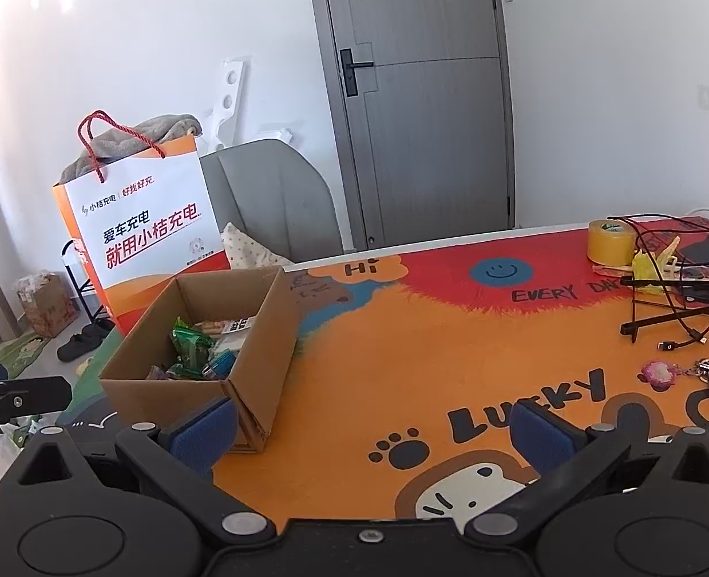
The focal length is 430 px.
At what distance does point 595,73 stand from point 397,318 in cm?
111.3

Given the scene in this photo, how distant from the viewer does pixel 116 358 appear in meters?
0.389

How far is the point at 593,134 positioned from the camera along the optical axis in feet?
3.856

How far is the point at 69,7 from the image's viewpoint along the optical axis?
1.504m

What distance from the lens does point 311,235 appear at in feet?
3.739

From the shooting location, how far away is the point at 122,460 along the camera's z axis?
0.075 meters

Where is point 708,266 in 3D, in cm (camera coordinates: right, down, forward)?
(52.8, -3.6, 47.8)

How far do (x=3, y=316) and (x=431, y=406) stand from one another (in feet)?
10.096

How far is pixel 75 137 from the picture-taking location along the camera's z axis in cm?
187.9

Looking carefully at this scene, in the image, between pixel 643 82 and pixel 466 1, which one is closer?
pixel 643 82

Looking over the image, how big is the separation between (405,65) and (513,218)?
3.237 feet

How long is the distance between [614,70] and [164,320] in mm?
1272

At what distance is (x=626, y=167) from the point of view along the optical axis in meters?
1.024

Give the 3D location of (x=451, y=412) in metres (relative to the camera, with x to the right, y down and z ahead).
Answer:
(0.093, 0.119, 0.394)

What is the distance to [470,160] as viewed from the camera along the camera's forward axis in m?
2.028

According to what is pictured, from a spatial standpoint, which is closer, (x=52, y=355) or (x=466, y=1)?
(x=466, y=1)

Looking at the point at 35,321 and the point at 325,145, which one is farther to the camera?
the point at 35,321

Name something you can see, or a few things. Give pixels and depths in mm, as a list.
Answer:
- box (266, 344): 416 mm
- snacks (204, 350): 446 mm
- tape roll (611, 239): 548 mm
